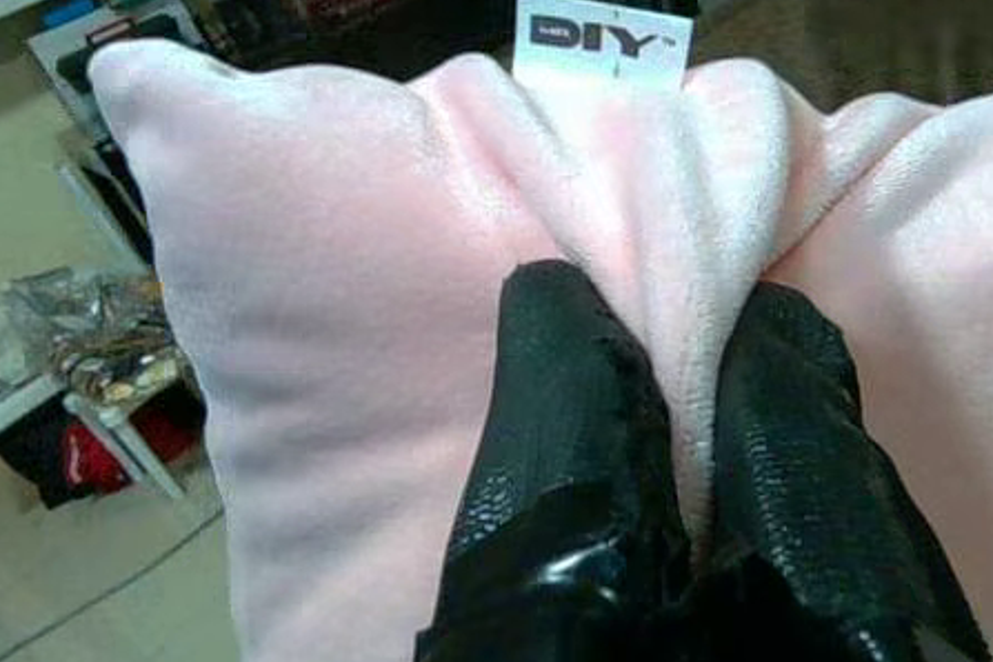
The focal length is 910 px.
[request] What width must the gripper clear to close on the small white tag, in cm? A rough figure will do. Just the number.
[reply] 1
